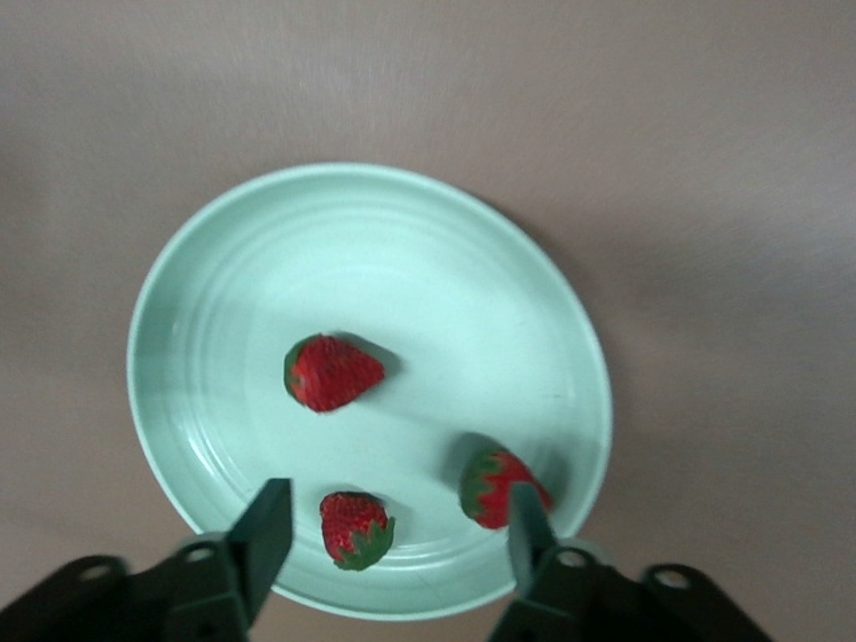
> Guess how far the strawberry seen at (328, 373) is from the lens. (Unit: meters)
approx. 0.201 meters
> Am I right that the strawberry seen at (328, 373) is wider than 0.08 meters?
no
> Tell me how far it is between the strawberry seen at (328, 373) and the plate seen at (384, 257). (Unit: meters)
approx. 0.051 meters
